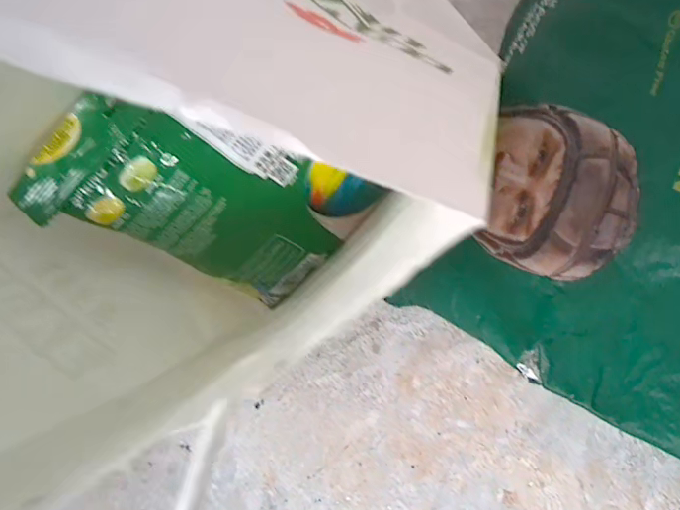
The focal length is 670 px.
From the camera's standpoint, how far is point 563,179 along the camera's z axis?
296 millimetres

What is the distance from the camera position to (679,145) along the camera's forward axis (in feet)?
0.87

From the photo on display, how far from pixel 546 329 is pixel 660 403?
0.06m

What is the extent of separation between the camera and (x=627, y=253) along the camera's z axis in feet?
0.89

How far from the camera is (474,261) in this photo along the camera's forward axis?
317 mm

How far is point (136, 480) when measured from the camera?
0.48m

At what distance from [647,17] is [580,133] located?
0.06 meters

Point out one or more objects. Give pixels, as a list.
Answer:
- green packet (164, 194)

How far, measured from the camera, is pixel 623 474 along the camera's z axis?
26.7 cm

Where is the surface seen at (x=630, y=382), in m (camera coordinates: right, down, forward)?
(0.119, 0.050, 0.255)

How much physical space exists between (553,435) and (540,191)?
4.20 inches

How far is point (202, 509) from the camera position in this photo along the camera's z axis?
0.43 meters

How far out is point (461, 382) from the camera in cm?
33.3

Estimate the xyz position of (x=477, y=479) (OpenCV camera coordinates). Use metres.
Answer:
(0.067, 0.101, 0.313)
